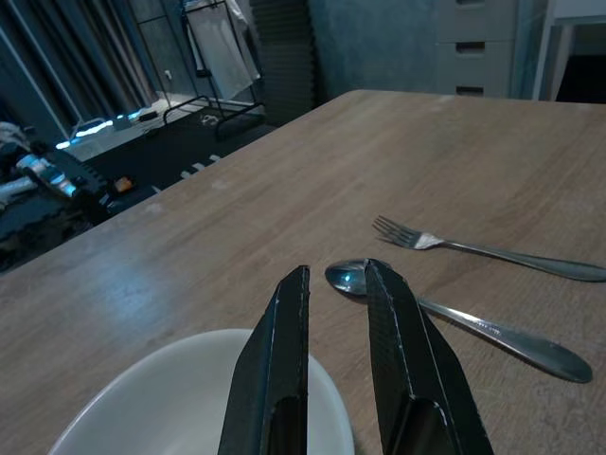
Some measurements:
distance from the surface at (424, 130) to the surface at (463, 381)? It's about 503 mm.
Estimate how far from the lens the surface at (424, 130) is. Maybe 529 mm.
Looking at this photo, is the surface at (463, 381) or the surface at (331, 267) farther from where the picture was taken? The more distant is the surface at (331, 267).
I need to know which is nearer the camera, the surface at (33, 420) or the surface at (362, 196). It looks like the surface at (33, 420) is nearer.
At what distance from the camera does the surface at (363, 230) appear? I'd say 368 mm.
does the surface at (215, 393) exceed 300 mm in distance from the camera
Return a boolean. False
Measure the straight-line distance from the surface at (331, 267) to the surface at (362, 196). Roughly 122 mm.
